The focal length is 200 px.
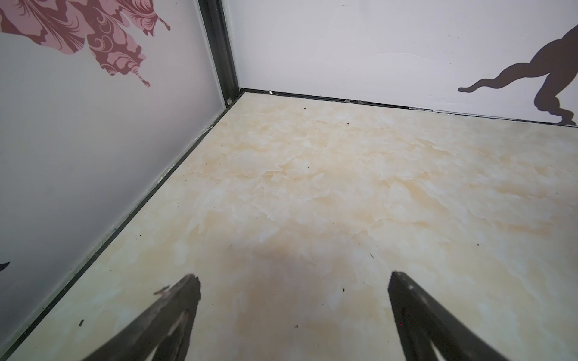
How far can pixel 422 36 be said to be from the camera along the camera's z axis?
13.40 inches

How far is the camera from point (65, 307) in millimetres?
170

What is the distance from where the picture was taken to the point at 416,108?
16.03 inches

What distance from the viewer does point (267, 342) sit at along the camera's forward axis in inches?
6.00

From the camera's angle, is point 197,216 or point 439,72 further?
point 439,72

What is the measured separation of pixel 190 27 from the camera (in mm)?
345

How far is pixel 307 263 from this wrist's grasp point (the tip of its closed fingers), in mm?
103

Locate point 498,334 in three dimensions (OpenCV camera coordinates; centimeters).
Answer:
(15.6, 11.6, 15.2)

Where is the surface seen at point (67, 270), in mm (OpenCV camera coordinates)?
(-257, 106, 230)

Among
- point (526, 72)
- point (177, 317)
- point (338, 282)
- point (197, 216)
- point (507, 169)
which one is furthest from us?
point (526, 72)

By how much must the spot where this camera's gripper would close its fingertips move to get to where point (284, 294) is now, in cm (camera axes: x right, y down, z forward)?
(-0.6, 4.9, 8.0)

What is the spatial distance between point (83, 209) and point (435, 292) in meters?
0.377

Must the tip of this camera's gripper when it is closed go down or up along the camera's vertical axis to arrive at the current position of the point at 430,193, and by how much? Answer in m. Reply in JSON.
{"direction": "up", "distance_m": 0.026}

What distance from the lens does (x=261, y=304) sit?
0.555ft

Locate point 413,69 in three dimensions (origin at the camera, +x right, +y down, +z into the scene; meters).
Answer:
(0.223, -0.177, 0.372)

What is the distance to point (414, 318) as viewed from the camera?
7.7 centimetres

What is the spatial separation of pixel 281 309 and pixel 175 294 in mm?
114

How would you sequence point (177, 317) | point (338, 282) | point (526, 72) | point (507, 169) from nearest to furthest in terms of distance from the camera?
point (177, 317), point (338, 282), point (507, 169), point (526, 72)

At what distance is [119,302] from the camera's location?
17.2 centimetres

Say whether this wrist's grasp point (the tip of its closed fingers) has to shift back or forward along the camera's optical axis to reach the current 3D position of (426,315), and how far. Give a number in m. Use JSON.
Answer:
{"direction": "back", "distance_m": 0.024}

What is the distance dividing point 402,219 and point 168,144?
0.353 meters

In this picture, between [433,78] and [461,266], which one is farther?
[433,78]

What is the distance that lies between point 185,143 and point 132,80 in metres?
0.115

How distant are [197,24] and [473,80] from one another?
0.501 m

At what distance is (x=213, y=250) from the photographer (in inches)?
7.96

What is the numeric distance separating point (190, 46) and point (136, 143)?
7.27 inches

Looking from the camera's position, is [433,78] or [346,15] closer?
[346,15]
